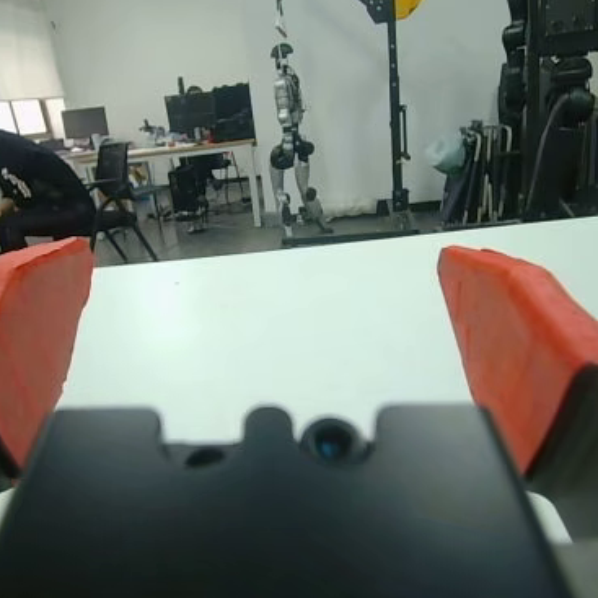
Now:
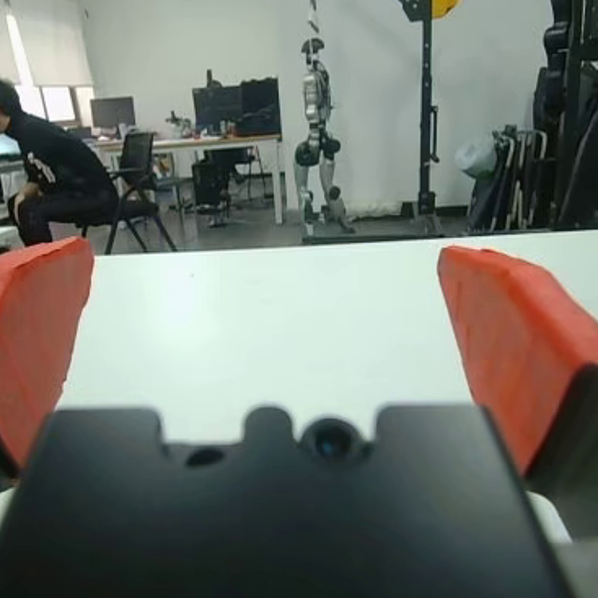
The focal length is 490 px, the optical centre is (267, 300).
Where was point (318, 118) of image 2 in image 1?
[291, 121]
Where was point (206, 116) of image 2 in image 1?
[179, 123]
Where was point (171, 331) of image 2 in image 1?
[160, 338]
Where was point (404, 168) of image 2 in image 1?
[377, 167]
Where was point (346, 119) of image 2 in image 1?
[318, 121]
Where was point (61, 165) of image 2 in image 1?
[36, 179]
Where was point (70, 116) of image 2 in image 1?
[42, 129]
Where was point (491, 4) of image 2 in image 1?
[452, 3]
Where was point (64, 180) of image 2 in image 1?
[40, 194]
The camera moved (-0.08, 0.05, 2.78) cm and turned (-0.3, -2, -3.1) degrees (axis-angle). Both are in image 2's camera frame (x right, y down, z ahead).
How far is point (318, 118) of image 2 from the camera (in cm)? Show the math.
Same point in image 1: (291, 121)
Lens distortion: small
Corrected for the turn = (291, 121) rotated by (0.3, 2, 3.1) degrees = (318, 120)
Disparity in y = 120 - 118 = 2 px, too small to triangulate
Depth by eye ~ 297.6 cm
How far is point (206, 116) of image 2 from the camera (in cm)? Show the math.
Same point in image 1: (179, 123)
Lens distortion: small
Corrected for the turn = (179, 123) rotated by (0.3, 2, 3.1) degrees = (206, 117)
Disparity in y = 117 - 116 = 1 px, too small to triangulate
Depth by eye ~ 369.0 cm
